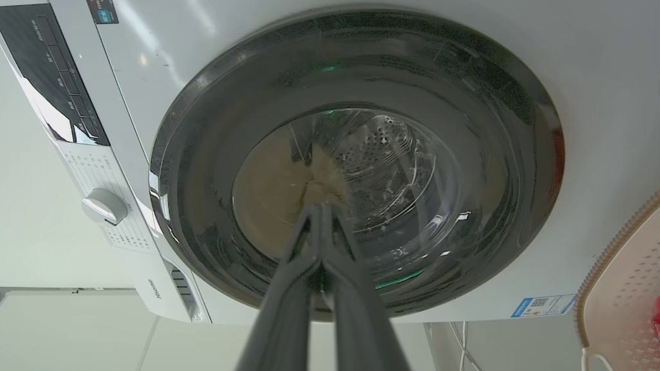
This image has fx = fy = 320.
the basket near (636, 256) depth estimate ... 40 centimetres
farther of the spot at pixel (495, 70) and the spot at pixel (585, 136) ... the spot at pixel (585, 136)
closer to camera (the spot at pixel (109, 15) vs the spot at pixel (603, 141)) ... the spot at pixel (109, 15)
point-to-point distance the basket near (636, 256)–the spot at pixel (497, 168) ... 22 centimetres
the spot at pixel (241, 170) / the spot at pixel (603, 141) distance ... 45 centimetres
